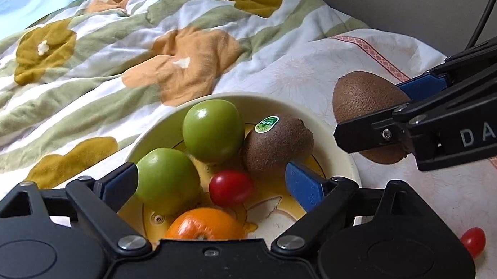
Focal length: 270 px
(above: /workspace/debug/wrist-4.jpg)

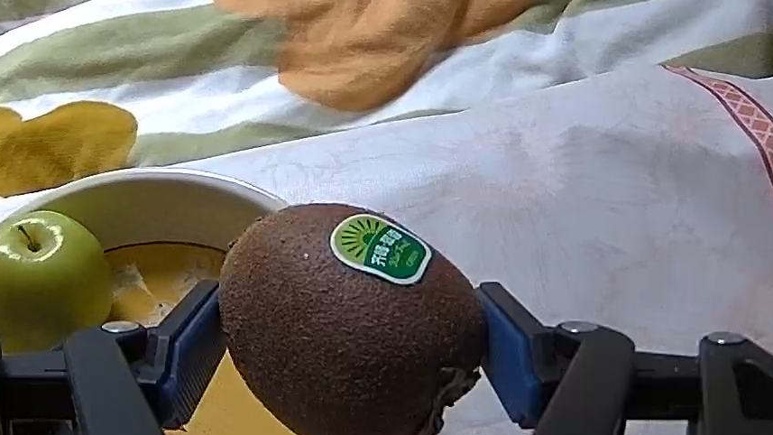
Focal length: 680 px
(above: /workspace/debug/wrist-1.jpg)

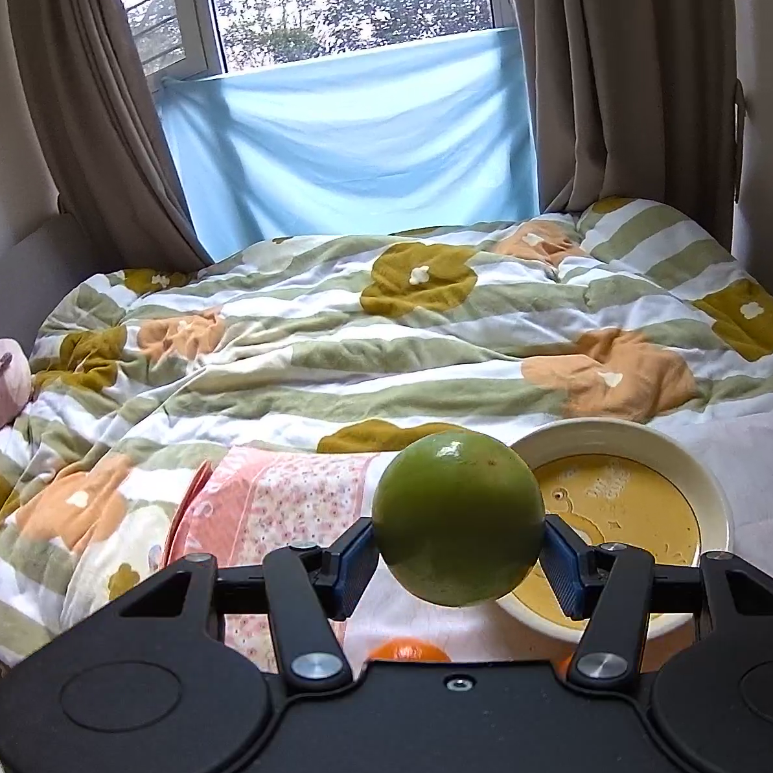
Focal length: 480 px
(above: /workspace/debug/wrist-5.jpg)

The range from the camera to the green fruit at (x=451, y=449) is 12.8 centimeters.
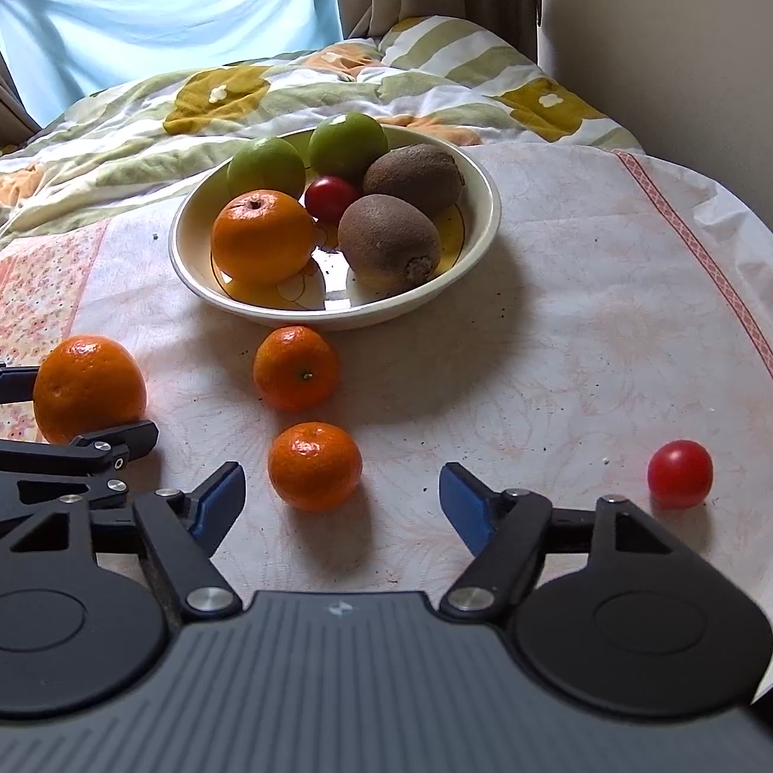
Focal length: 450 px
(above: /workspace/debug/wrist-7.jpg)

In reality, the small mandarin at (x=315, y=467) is 3.7 centimeters wide.
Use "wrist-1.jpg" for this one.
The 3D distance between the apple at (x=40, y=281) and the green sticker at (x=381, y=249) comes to 13.7 centimeters.
